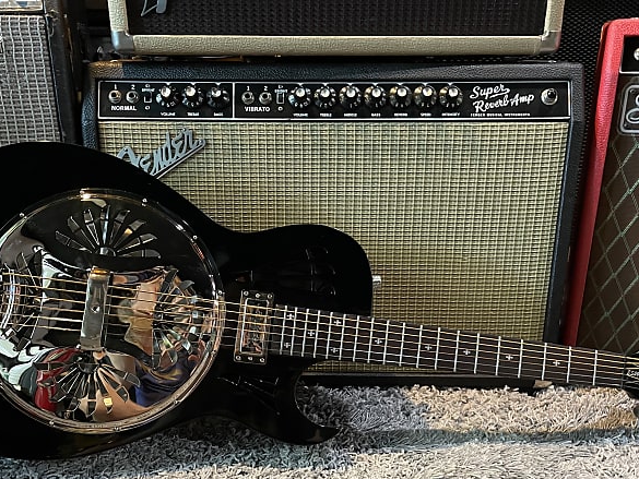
1. How far away from the viewer does the guitar strings located at (462,339) sit? Use centimetres. Digits only.
107.4
2. Work out how far the amp control panel located at (333,99) is from the camera's viewpoint. Use centimetres. Digits only.
111.1
3. How far does the guitar neck located at (436,348) lie from the point of view of this shot? Use centimetres. Digits only.
107.1
4. Compute the depth of the fender amplifier located at (376,171) in camera coordinates. Use centimetres. Digits only.
114.3
